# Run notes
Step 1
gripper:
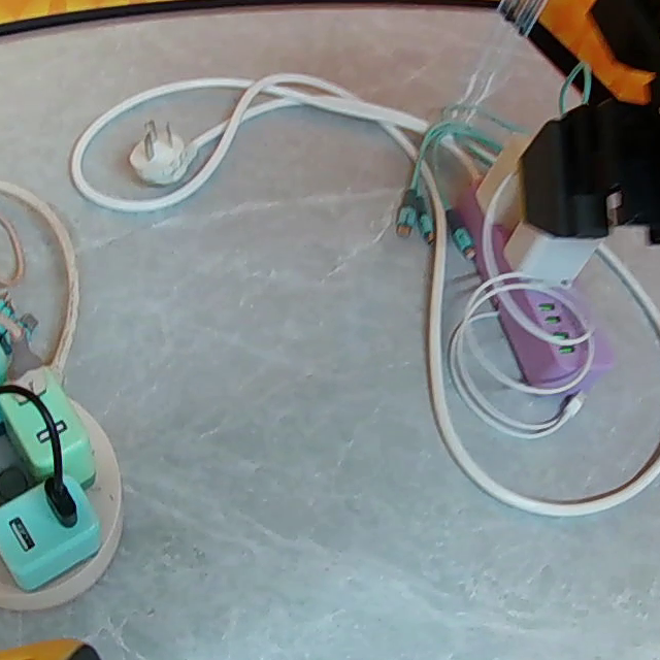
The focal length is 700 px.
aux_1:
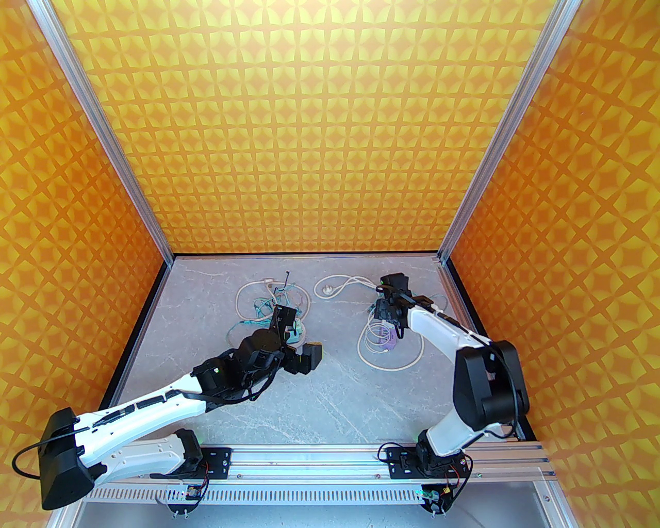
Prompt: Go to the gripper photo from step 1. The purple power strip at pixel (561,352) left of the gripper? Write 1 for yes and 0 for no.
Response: 0

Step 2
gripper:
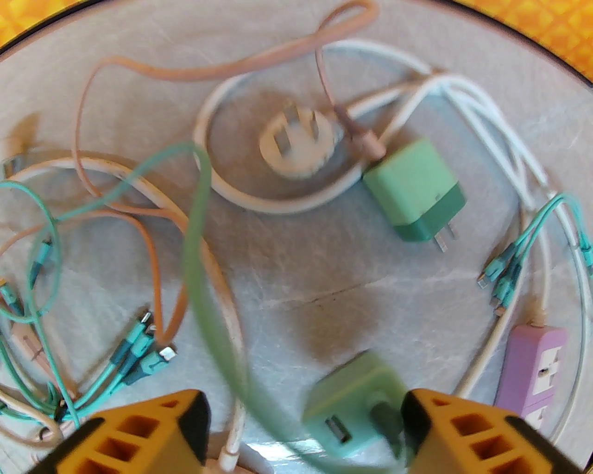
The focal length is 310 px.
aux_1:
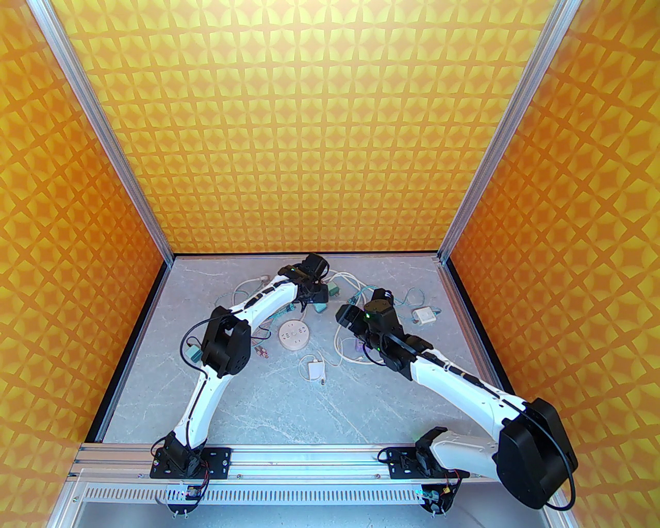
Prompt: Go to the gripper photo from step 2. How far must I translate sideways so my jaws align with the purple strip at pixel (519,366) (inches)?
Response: Looks like 6.6 inches right.

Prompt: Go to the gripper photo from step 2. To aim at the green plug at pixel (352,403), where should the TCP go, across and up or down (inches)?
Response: You'd go 1.1 inches right and 0.8 inches down.

